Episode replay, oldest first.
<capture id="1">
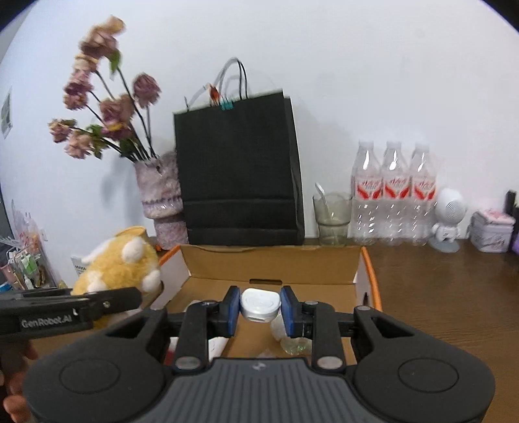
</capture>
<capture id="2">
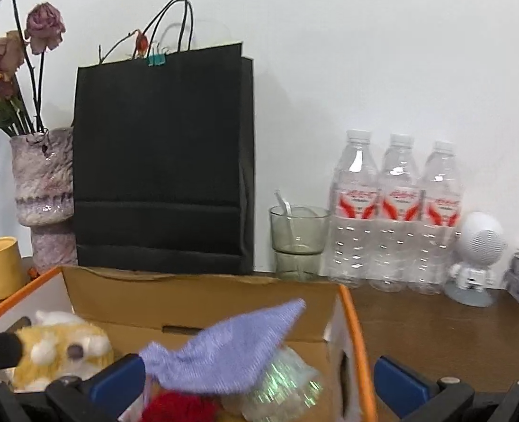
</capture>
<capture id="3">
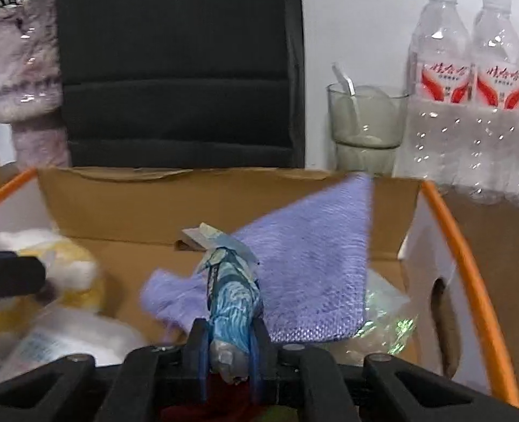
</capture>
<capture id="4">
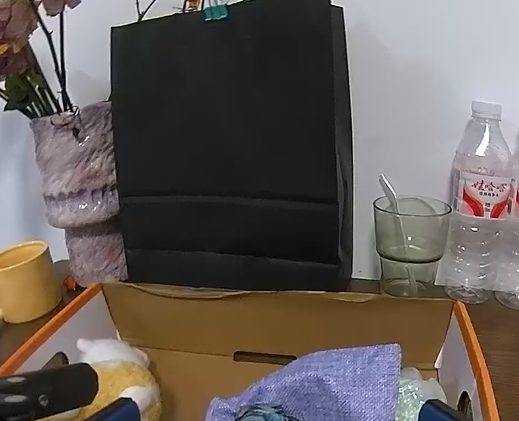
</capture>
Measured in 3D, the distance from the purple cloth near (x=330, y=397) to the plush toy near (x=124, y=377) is 140 mm.
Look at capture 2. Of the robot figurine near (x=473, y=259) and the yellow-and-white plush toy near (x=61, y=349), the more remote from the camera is the robot figurine.
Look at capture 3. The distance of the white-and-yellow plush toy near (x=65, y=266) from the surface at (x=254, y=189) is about 141 mm.
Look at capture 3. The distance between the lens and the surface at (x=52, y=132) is 450 mm.
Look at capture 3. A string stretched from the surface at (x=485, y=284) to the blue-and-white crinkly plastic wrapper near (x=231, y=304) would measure 238 mm.
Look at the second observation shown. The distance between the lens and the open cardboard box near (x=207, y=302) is 360 mm.
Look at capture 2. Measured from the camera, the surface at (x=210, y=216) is 437 mm away.
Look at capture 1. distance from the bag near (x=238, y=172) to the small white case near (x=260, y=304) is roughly 377 mm
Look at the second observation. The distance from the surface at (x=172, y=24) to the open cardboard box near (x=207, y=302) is 437 mm.
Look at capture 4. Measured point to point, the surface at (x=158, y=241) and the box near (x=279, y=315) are 195 mm apart.
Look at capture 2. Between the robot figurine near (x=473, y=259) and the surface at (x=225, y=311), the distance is 365 mm.
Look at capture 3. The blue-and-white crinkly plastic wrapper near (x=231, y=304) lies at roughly 135 mm from the camera.
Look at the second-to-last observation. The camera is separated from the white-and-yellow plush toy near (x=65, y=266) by 212 mm.
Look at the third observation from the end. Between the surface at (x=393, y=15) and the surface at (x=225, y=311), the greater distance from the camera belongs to the surface at (x=393, y=15).
